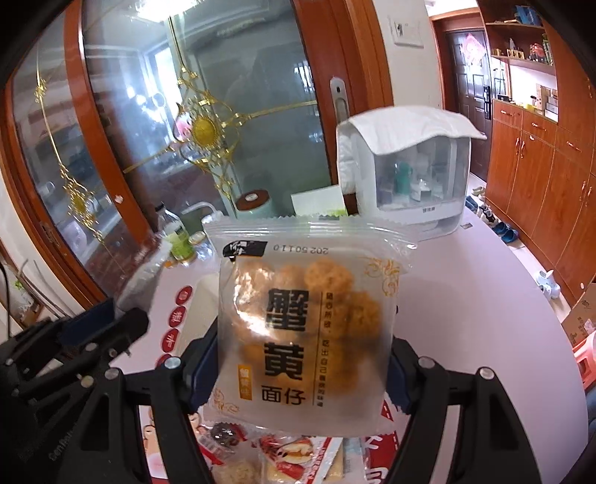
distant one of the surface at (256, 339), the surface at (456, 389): the surface at (256, 339)
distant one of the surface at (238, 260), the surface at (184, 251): the surface at (184, 251)
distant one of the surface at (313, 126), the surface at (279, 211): the surface at (279, 211)
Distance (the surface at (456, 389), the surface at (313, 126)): 58.4 cm
